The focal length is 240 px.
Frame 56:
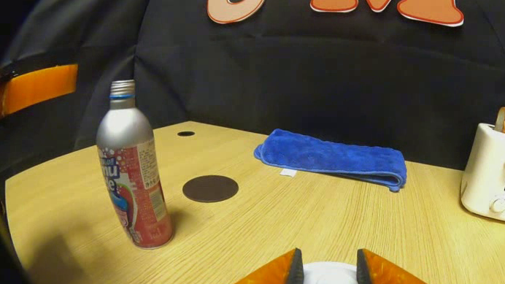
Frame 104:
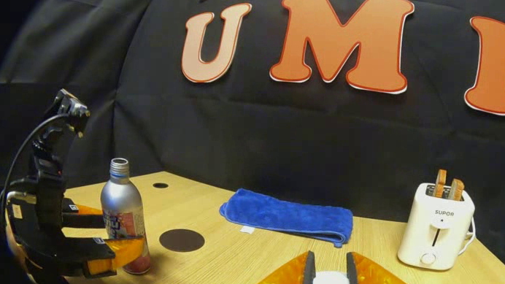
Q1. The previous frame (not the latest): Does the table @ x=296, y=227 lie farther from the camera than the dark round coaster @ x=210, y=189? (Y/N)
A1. N.

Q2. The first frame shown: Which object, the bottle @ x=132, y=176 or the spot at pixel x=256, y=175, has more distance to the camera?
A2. The spot at pixel x=256, y=175.

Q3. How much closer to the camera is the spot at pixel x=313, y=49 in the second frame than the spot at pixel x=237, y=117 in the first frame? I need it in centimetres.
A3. 20.6 centimetres.

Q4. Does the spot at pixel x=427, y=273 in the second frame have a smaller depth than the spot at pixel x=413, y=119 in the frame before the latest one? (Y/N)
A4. Y.

